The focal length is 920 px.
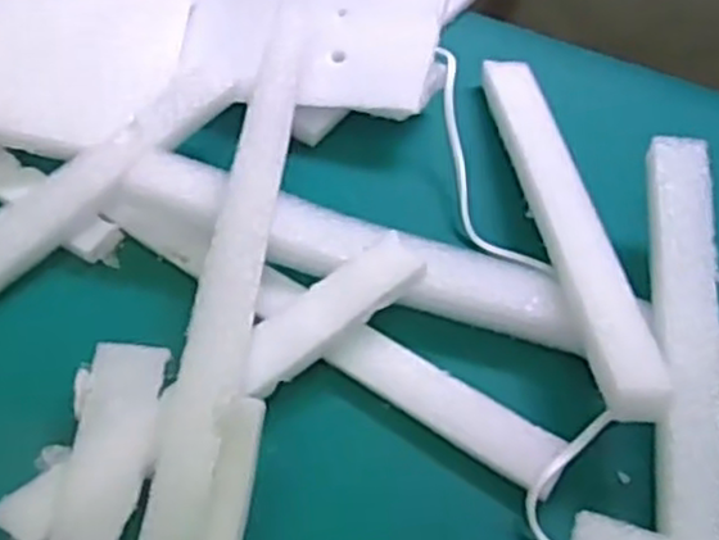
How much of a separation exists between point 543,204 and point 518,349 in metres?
0.087

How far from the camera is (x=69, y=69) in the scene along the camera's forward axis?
1.865 ft

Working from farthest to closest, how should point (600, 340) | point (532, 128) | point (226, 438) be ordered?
point (532, 128) → point (600, 340) → point (226, 438)

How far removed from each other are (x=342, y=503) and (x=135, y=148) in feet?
0.751

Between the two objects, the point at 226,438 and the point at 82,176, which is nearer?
the point at 226,438

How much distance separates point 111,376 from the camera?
1.481 feet

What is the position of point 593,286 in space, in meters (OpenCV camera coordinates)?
(0.120, 0.008, 0.477)

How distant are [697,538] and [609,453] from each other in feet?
0.199

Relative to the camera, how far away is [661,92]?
0.683 m

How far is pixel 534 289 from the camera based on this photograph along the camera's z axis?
508mm

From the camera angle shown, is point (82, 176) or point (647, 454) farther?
point (82, 176)

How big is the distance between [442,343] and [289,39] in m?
0.205

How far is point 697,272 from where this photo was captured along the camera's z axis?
491mm

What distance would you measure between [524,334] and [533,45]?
0.290 metres

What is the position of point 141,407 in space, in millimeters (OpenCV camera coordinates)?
(-105, 66, 445)

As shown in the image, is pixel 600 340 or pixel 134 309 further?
pixel 134 309

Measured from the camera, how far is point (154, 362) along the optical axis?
458mm

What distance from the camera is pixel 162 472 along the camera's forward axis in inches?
16.39

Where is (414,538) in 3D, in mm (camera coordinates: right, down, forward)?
(26, 130, 454)

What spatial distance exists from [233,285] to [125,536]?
0.127m

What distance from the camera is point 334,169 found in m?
0.598

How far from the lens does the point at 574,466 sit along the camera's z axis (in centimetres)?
46.7

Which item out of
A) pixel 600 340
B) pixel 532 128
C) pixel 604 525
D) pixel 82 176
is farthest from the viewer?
pixel 532 128
